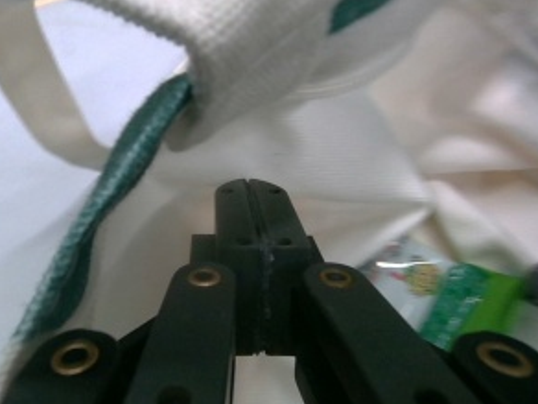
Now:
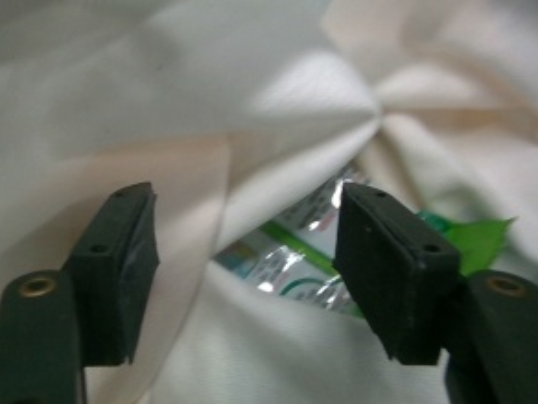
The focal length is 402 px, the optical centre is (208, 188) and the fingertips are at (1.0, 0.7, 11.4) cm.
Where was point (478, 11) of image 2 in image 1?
[497, 89]
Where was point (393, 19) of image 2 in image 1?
[422, 95]
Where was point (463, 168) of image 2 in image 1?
[498, 229]
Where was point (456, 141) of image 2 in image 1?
[484, 199]
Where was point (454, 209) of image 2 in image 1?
[491, 266]
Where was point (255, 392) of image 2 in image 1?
out of view
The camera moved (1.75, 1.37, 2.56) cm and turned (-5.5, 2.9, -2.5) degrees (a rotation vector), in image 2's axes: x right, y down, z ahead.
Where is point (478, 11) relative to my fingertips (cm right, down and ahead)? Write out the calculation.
Same point in image 1: (497, 89)
Lens distortion: small
With the camera's turn undone = (497, 89) rotated by (5.5, -2.9, 2.5) degrees = (479, 64)
Disparity in y = 64 - 11 = 53 px
Pixels from centre = 64 - 188 = -124 px
Depth = (focal length * move down - pixels from centre * move ahead) / disparity = (402 * 1.37 - (-124) * 2.56) / 53 = (550.74 - (-317.44)) / 53 = 868.18 / 53 = 16.4 cm
Right of the camera = (x - centre x) * depth / focal length = (478 - 208) * 16.4 / 402 = 11.0 cm
Down from the camera = (y - centre y) * depth / focal length = (11 - 188) * 16.4 / 402 = -7.2 cm
Offset = (right, down, depth) - fingertips = (11.0, -7.2, 16.4) - (1.0, 0.7, 11.4) = (10.0, -7.9, 5.0) cm
Between the fingers? no
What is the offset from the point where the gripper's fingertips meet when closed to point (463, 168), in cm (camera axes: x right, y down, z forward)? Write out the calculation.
Same point in image 1: (498, 229)
Lens distortion: small
With the camera's turn undone = (498, 229) rotated by (5.5, -2.9, 2.5) degrees = (465, 201)
Disparity in y = 201 - 168 = 33 px
Pixels from centre = 201 - 188 = 13 px
Depth = (focal length * move down - pixels from centre * move ahead) / disparity = (402 * 1.37 - 13 * 2.56) / 33 = (550.74 - 33.28) / 33 = 517.46 / 33 = 15.7 cm
Right of the camera = (x - centre x) * depth / focal length = (463 - 208) * 15.7 / 402 = 10.0 cm
Down from the camera = (y - centre y) * depth / focal length = (168 - 188) * 15.7 / 402 = -0.8 cm
Offset = (right, down, depth) - fingertips = (10.0, -0.8, 15.7) - (1.0, 0.7, 11.4) = (9.0, -1.5, 4.3) cm
Between the fingers? no
